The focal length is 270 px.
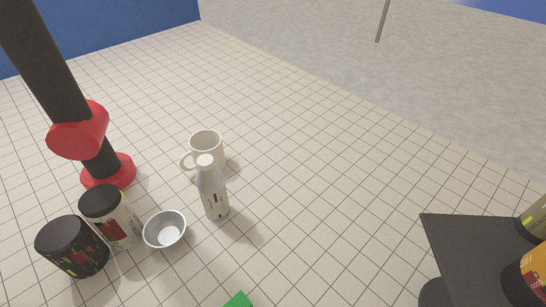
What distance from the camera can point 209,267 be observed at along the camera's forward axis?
523mm

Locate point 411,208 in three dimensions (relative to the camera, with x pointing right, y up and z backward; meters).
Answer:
(0.312, -0.123, -0.617)

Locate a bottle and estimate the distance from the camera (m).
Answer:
[212,189], 0.509 m

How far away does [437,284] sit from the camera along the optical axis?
1.621ft

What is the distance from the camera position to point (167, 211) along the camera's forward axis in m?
0.569

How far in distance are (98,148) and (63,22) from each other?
809 mm

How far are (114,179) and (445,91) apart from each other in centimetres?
240.1

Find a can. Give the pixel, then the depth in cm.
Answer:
(72, 247), 44.2 cm

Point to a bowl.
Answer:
[164, 229]

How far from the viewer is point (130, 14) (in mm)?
1172

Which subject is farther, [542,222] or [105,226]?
[105,226]

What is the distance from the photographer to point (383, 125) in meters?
0.820

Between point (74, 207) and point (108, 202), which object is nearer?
point (108, 202)

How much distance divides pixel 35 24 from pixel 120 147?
0.389m

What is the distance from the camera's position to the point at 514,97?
212.5 centimetres

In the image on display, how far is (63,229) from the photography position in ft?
1.496

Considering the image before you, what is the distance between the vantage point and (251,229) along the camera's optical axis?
57.7 cm

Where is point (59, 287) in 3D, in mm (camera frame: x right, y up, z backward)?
(-387, -243, -496)

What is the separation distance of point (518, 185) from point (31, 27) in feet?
3.347

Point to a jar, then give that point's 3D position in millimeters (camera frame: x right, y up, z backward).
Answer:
[111,215], at (-278, -107, -470)

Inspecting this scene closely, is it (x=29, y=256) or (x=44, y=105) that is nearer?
(x=44, y=105)
